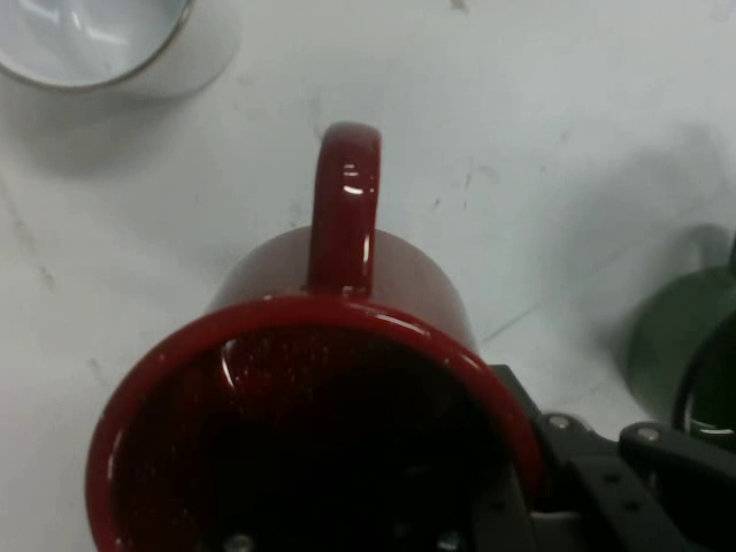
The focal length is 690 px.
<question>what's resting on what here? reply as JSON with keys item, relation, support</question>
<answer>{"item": "mugs", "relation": "on", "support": "white surface"}</answer>
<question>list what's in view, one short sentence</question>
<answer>A red mug, a white mug, a green mug and black gripper parts are on or over a scuffed white surface.</answer>
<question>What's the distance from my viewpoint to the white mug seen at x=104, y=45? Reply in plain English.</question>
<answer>About 29.6 cm from the camera.</answer>
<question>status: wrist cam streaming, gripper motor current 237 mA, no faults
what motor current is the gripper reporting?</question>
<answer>237 mA</answer>
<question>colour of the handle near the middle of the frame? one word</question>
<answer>Red</answer>
